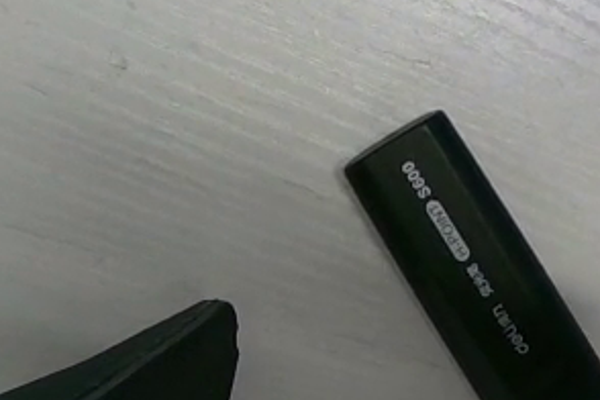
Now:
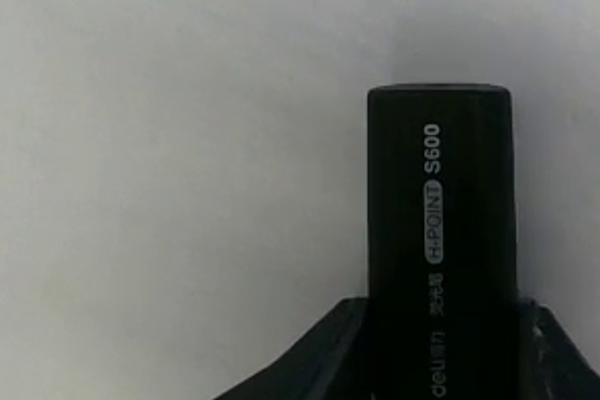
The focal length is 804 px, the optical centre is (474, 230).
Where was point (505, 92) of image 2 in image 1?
moved
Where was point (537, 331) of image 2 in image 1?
on the gripper
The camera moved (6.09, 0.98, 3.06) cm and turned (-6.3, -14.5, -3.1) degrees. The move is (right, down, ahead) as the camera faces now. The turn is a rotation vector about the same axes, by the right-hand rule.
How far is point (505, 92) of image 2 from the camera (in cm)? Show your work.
Match in image 1: it moved, so can't triangulate
Estimated depth ≈ 13.2 cm
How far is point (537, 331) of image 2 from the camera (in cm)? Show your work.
Match in image 1: it moves with the camera, so can't triangulate
Estimated depth ≈ 12.6 cm
